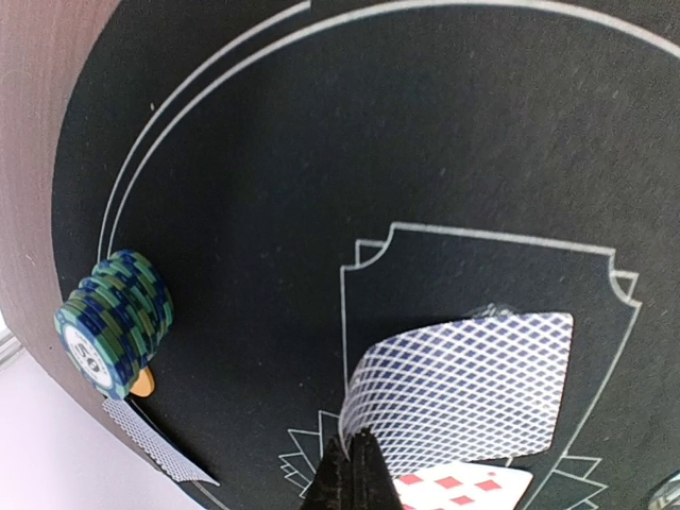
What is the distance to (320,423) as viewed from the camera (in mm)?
136

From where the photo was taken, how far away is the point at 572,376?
0.091m

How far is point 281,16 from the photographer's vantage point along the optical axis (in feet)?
0.240

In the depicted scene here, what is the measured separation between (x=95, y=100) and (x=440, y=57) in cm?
12.2

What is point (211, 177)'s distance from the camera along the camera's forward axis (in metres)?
0.100

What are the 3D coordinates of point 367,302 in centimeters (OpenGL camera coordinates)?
(0.5, -1.1, -10.2)

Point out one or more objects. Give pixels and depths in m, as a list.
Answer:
- face-down card (468, 388): 0.102 m
- diamond card (462, 491): 0.130 m

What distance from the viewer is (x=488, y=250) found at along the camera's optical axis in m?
0.084

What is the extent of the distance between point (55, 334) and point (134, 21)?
0.808ft

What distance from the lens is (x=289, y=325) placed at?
0.116 m

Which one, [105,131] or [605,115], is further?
[105,131]

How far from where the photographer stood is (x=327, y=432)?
0.138 m

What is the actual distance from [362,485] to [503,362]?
55mm

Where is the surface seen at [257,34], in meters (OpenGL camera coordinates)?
(-0.024, 0.059, -0.077)

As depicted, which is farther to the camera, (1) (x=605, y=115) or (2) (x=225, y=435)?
(2) (x=225, y=435)

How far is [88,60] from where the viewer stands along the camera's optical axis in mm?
94

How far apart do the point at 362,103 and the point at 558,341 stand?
0.270 feet

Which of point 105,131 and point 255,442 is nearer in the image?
point 105,131
